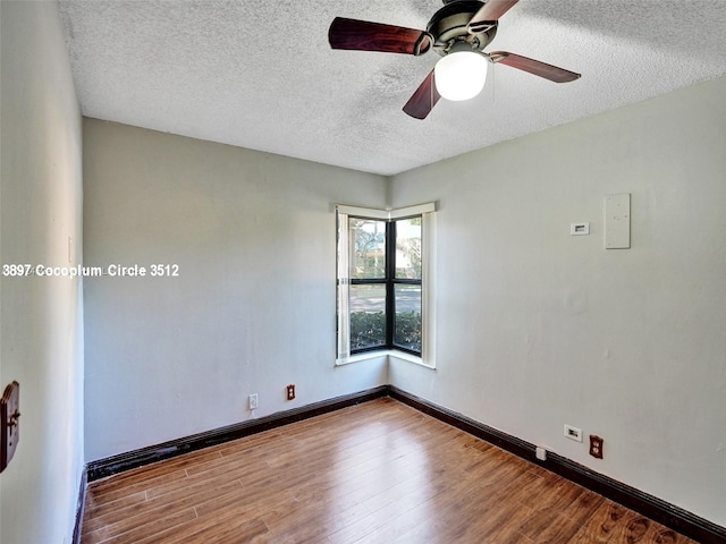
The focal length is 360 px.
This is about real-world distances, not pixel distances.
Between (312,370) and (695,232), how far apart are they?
288 centimetres

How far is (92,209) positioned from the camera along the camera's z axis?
2314 millimetres

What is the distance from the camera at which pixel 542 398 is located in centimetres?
255

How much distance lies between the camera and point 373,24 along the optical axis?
111 centimetres

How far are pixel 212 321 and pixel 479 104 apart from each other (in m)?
2.41

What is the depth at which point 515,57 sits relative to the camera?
1304mm

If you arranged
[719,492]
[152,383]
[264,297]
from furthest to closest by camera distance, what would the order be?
[264,297] > [152,383] > [719,492]

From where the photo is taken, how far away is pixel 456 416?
3.11 m

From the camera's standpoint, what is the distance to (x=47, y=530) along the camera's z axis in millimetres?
1136

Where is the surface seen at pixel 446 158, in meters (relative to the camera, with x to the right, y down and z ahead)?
(0.74, -1.02, 3.20)

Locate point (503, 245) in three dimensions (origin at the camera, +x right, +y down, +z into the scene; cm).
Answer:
(109, -21, 280)

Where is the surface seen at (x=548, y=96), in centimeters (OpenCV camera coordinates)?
(105, -100, 204)

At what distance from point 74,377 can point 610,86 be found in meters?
3.19

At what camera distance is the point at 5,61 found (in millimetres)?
726

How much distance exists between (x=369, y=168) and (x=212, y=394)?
8.02 ft

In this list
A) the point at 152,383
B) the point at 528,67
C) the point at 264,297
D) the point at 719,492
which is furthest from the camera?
the point at 264,297

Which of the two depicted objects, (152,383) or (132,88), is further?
(152,383)

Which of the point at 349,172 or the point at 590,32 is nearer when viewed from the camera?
the point at 590,32

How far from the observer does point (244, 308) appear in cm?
294

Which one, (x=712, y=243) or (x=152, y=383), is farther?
(x=152, y=383)

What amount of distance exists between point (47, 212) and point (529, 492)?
2.79 metres

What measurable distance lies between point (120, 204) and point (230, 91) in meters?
1.13

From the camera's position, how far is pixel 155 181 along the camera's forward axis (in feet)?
8.32
